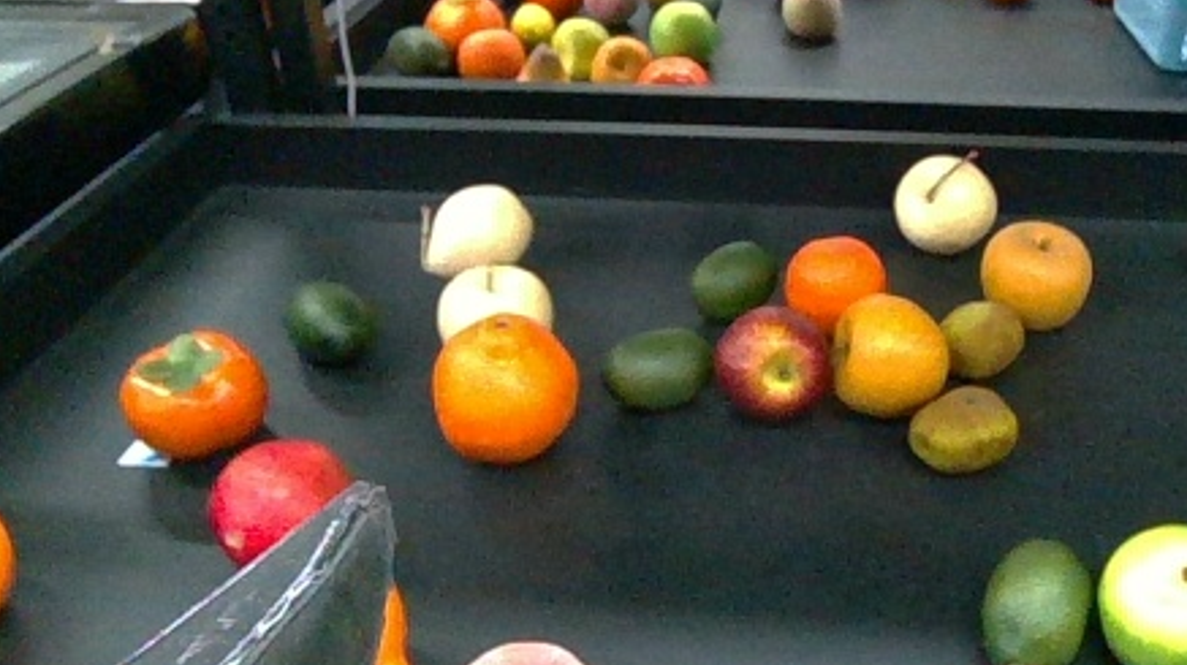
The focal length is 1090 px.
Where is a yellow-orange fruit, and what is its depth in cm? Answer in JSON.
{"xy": [892, 356], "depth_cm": 74.9}
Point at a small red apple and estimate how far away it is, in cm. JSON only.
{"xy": [770, 362], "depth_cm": 75.1}
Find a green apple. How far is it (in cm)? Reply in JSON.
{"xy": [1185, 606], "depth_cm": 56.0}
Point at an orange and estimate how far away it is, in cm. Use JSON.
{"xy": [837, 280], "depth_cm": 84.1}
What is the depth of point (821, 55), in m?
1.568
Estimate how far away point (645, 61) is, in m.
1.314
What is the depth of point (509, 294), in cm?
78.9
